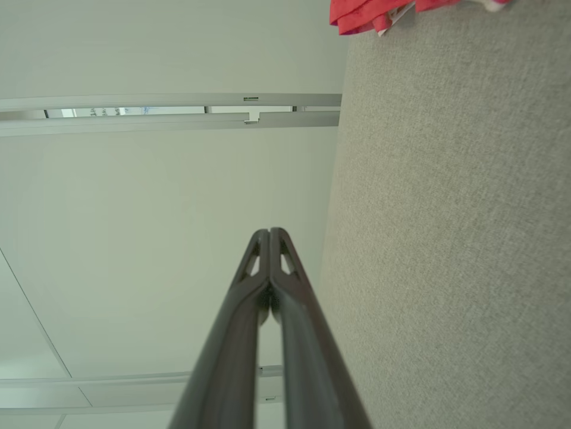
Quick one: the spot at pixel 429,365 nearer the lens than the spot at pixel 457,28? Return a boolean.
false

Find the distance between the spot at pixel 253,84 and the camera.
68.0 centimeters, roughly.

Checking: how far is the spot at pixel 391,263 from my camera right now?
Somewhere near 26.8 centimeters.

